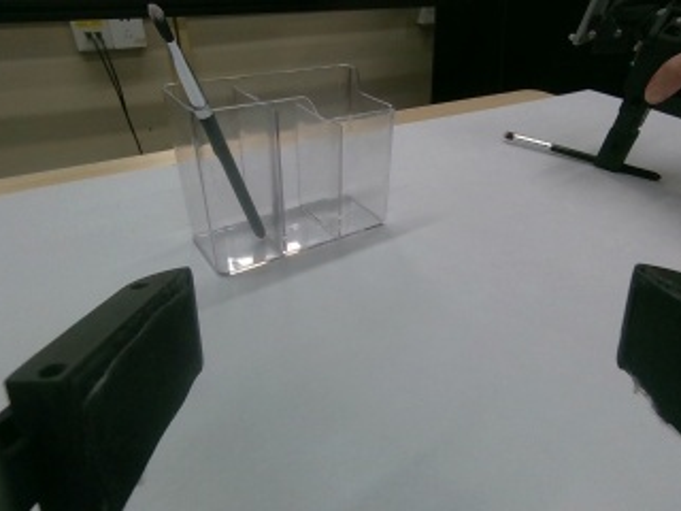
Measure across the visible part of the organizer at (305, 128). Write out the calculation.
Actual size ≈ 11.3 cm
Edge pixels: (273, 73), (305, 247)
Size in the image = √((305 - 273)² + (247 - 73)²) = 177 px
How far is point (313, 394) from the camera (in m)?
0.211
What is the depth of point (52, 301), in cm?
25.8
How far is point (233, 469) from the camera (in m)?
0.180
